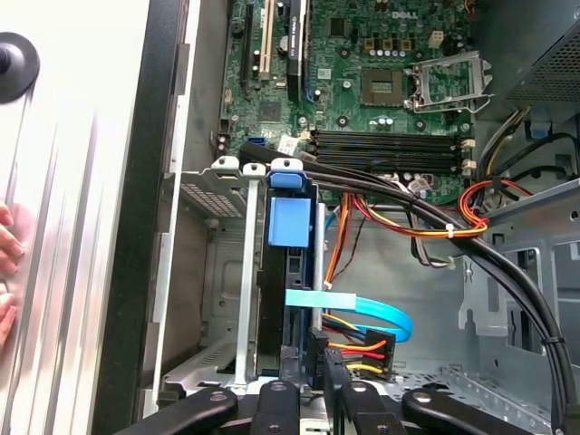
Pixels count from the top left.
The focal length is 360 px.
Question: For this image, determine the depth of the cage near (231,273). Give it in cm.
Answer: That's 34.4 centimetres.

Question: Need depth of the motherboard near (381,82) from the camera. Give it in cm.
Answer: Its depth is about 35.6 centimetres.

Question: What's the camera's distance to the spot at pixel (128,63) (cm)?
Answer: Roughly 39.0 centimetres.

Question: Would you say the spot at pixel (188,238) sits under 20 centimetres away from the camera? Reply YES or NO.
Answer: NO

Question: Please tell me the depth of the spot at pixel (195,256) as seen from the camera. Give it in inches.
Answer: Around 12.2 inches.

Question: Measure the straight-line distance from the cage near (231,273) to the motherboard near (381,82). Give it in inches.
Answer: Just about 9.4 inches.

